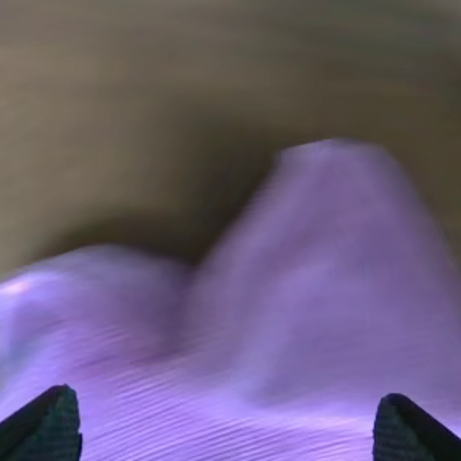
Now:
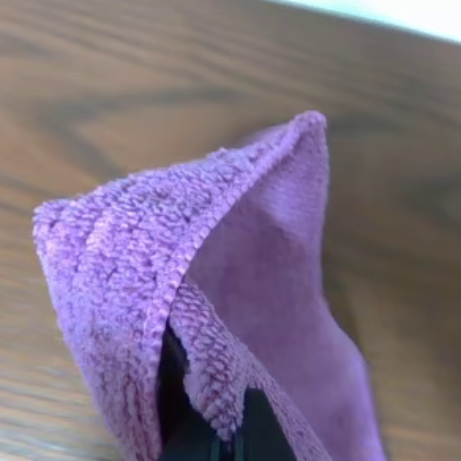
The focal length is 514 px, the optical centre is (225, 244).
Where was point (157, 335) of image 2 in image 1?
moved
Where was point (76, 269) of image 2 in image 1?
moved
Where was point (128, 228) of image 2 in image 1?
moved
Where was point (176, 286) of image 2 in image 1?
moved
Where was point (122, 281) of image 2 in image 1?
moved
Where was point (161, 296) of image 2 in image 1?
moved
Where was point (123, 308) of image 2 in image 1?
moved
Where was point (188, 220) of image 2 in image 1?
moved
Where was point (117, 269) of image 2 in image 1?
moved
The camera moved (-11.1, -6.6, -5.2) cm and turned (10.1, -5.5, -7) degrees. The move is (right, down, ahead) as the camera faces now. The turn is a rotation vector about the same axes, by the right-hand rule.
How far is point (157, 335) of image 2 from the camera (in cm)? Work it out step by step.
Same point in image 1: it moved, so can't triangulate
Estimated depth: about 9.5 cm
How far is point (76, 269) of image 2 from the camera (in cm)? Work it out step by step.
Same point in image 1: it moved, so can't triangulate
Estimated depth: about 10.8 cm
